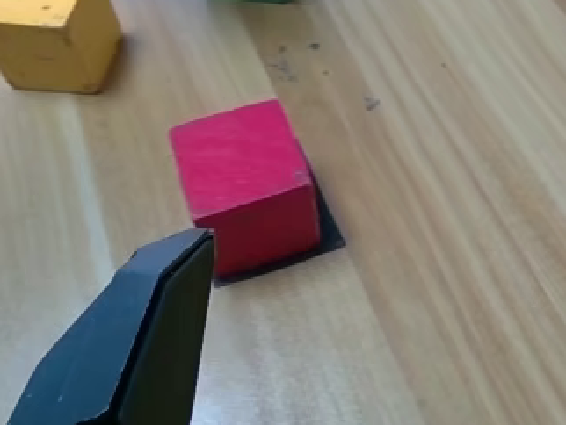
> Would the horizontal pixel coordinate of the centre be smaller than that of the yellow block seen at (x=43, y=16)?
no
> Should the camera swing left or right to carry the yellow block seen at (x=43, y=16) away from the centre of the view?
right
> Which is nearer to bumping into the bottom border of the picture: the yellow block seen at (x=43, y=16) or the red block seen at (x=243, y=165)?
the red block
